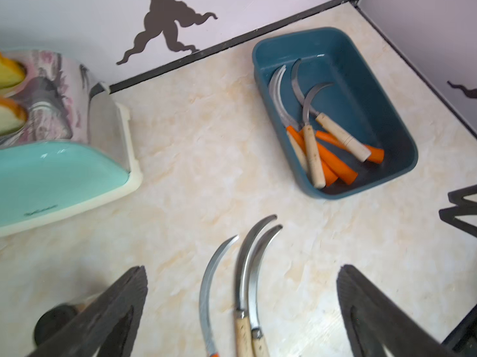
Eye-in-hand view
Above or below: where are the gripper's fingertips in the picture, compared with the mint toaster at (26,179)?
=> Below.
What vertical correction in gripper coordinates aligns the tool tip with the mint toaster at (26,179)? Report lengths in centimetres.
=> 5 centimetres down.
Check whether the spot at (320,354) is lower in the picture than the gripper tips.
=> Yes.
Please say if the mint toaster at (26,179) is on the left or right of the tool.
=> Left.
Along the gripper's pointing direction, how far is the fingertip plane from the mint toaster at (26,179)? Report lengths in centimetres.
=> 15 centimetres.
